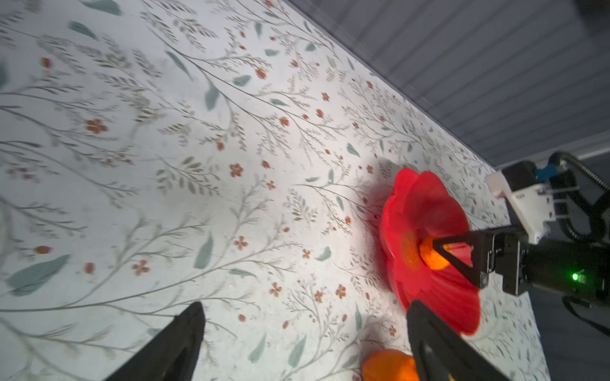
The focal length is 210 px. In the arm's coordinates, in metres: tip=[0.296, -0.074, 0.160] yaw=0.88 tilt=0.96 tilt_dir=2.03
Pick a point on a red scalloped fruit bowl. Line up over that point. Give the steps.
Red scalloped fruit bowl: at (422, 213)
Spot straight below the gripper: (228, 297)
Offset right in the picture ≈ 0.343 m
Offset up in the picture ≈ 0.124 m
Picture right, in the arm's axes = (cos(yaw), sin(yaw)) = (cos(0.88), sin(0.88)) = (0.637, 0.771)
Picture up, in the arm's axes = (-sin(yaw), cos(yaw)) = (-0.771, 0.637)
Move = offset right × picture right + offset up × picture up = 0.343 × (0.637, 0.771) + 0.124 × (-0.771, 0.637) = (0.123, 0.343) m
Goal = tip + move = (0.296, -0.074) + (0.123, 0.343) = (0.419, 0.269) m
Length of the move = √(0.123² + 0.343²) = 0.364 m
Lined up already (within 0.02 m)? 0.364 ≥ 0.02, so no
